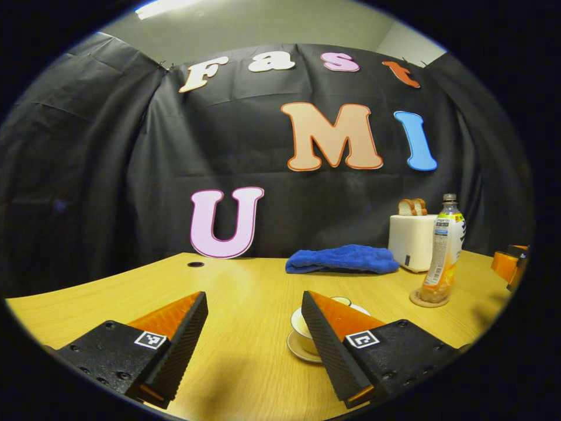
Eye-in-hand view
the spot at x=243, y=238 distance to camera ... 670 millimeters
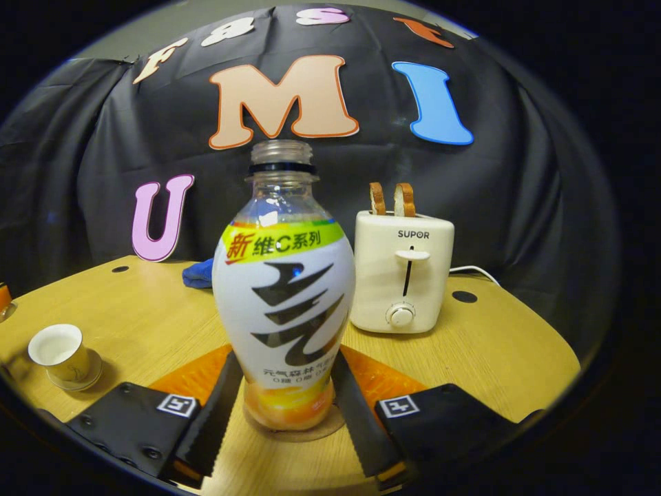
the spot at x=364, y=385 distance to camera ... 92 millimeters
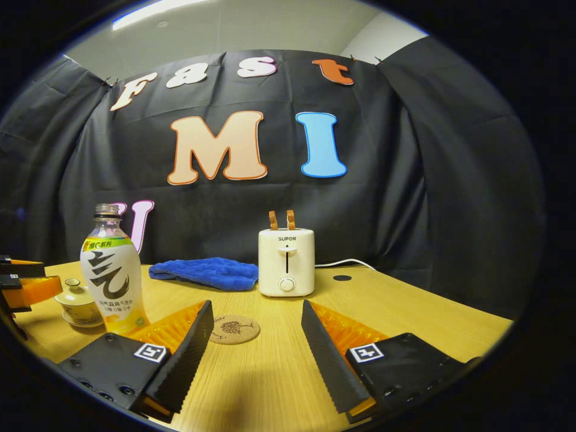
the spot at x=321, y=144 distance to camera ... 701 millimeters
